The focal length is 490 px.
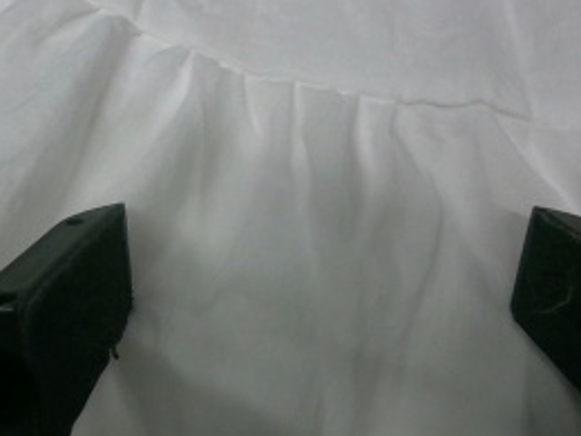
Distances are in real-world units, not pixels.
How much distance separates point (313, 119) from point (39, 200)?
9.5 centimetres

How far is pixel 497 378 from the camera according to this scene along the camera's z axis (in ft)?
0.419

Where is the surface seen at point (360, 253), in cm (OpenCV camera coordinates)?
(2.2, 1.1, 15.1)

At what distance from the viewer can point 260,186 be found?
0.156 m

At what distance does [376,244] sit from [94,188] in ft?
0.304

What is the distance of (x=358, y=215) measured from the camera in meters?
0.154

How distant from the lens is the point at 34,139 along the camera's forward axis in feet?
0.522

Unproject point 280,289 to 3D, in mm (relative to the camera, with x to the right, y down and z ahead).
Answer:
(-3, 21, 146)

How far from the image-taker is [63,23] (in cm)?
18.4

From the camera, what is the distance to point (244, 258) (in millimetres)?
148

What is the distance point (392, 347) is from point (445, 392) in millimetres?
19

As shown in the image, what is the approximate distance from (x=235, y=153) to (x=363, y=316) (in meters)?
0.066

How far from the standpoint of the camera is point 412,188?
157mm

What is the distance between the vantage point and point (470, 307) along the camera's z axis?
0.136 metres

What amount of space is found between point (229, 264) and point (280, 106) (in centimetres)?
5.9

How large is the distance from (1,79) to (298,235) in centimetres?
12.1

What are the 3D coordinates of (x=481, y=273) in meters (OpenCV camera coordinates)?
(0.054, 0.016, 0.141)

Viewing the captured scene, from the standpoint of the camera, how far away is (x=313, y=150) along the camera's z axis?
0.161 m
